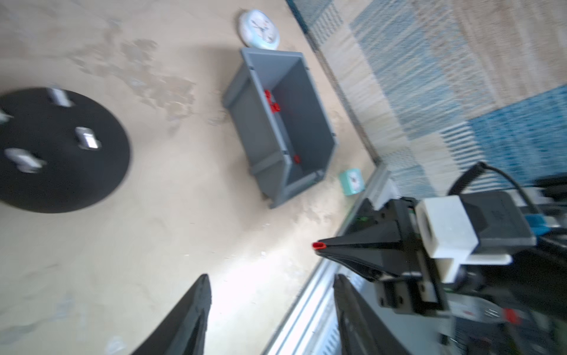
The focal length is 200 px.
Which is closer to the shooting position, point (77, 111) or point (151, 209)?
point (77, 111)

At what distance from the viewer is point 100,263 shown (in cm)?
24.4

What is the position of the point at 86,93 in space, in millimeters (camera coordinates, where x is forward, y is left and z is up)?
(281, 266, 105)

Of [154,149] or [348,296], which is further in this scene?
[154,149]

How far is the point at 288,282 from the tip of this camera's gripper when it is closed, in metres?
0.319

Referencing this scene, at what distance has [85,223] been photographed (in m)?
0.246

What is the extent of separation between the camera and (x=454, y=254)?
13.2 centimetres

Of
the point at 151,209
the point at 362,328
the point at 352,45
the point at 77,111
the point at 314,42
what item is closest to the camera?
the point at 362,328

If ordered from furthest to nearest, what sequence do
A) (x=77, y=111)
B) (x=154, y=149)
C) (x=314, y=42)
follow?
1. (x=314, y=42)
2. (x=154, y=149)
3. (x=77, y=111)

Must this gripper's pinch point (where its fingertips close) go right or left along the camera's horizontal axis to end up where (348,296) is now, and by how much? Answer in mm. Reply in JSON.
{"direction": "right", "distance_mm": 30}

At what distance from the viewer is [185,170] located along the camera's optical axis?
32.8 centimetres

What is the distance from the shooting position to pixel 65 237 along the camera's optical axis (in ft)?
0.767

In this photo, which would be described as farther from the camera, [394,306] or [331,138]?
[331,138]

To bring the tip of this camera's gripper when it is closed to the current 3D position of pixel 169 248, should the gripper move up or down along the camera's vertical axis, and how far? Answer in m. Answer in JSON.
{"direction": "down", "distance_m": 0.053}

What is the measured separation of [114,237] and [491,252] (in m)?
0.368

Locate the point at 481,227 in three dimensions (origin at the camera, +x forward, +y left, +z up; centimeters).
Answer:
(11.8, -12.3, -3.0)

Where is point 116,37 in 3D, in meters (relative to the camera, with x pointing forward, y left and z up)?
(0.323, 0.256, 0.206)

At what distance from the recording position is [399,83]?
1.945 ft

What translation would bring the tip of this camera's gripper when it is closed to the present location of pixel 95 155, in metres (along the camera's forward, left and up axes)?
(0.089, 0.166, 0.065)

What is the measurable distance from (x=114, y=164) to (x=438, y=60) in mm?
719

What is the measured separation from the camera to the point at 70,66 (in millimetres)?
278

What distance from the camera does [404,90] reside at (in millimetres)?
592

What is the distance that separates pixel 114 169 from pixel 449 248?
0.951 feet

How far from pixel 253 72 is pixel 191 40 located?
18.7 cm

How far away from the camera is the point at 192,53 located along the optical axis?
1.292 feet

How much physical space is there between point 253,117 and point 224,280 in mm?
260

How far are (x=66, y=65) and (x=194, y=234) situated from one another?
285 mm
